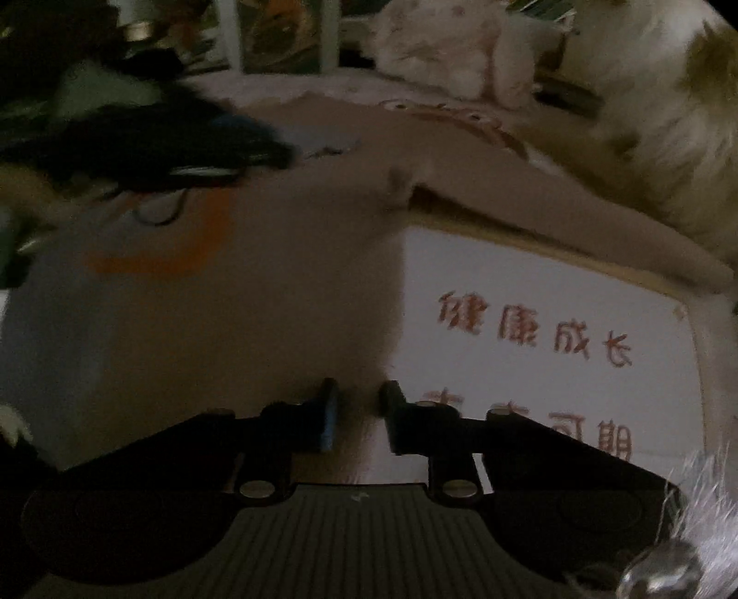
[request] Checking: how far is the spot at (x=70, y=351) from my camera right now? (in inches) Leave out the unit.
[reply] 6.9
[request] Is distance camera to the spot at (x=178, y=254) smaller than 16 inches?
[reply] Yes.
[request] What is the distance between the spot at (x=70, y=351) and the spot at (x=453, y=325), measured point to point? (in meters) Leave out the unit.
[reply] 0.253
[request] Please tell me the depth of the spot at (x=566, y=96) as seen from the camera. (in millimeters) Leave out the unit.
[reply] 356
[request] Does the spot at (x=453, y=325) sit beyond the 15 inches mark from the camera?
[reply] No.
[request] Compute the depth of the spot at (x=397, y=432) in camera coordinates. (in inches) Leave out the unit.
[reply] 3.7
